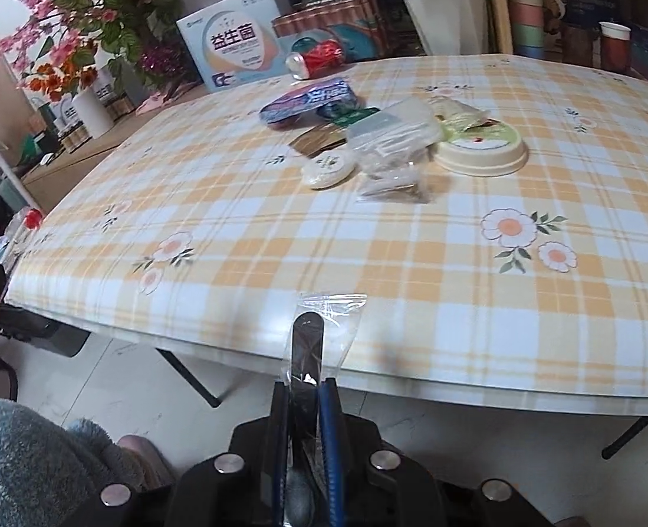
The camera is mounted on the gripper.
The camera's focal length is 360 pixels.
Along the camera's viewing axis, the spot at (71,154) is 44.5 in out.
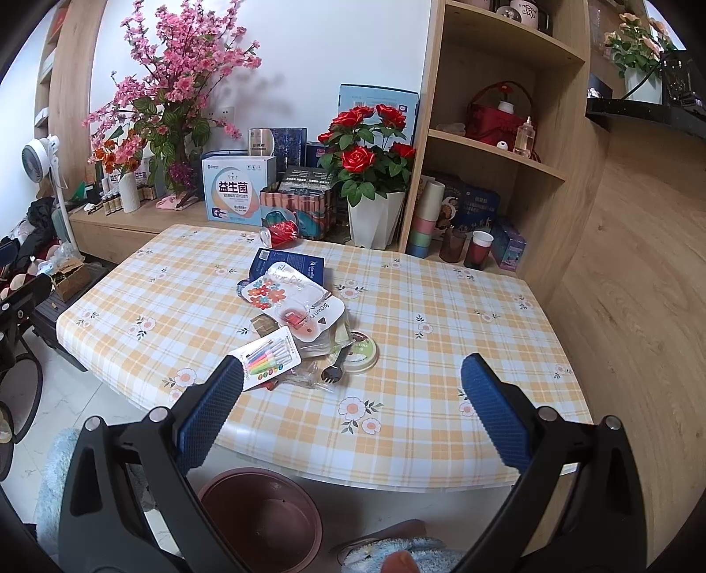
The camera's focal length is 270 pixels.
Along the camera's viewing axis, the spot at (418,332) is 19.9 in out.
